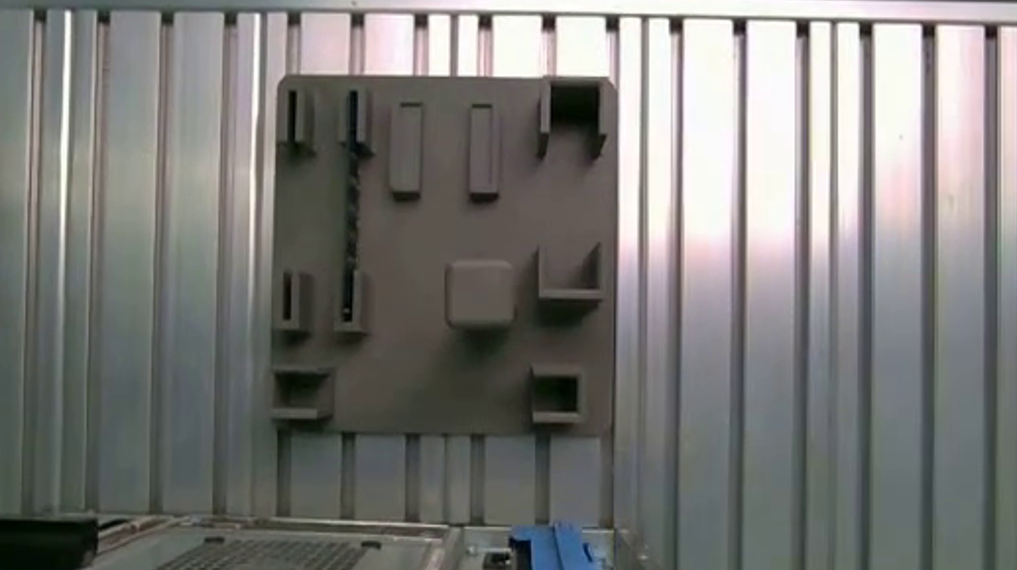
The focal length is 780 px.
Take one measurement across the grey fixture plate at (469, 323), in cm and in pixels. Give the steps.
Real size ≈ 21.4 cm
Edge pixels: (444, 79), (444, 433)
Size in pixels = 433 - 79 = 354 px
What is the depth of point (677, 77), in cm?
48.2
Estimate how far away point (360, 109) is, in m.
0.449
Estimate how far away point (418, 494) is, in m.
0.476
